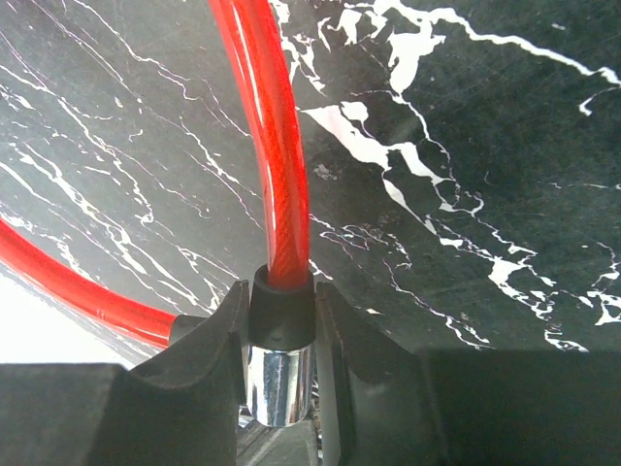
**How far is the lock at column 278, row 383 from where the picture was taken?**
about 0.135 m

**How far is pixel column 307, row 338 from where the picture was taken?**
about 0.134 m

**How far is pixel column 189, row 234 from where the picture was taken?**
about 0.228 m

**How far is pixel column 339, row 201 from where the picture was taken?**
about 0.159 m

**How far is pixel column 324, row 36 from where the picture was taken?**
about 0.113 m

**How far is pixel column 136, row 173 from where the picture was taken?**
about 0.203 m

